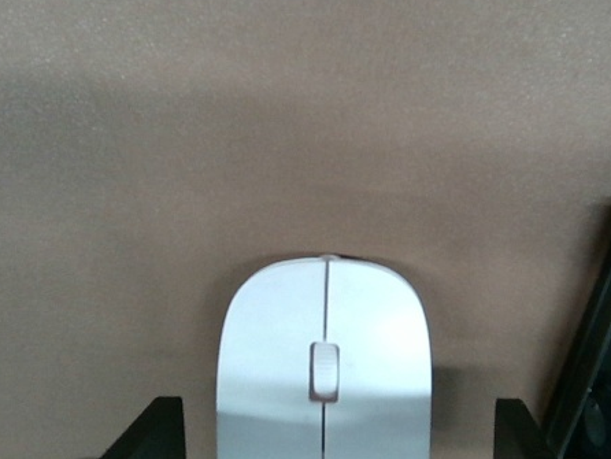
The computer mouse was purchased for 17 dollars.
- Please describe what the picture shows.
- The picture shows a white computer mouse with a scroll wheel resting on a plain brownish surface, with dark objects at the lower corners that include what appear to be gripper fingertips.
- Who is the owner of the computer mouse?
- The owner cannot be determined from the photo.
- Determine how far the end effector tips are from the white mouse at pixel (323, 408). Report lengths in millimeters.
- 35 mm
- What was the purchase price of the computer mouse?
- 17 dollars.
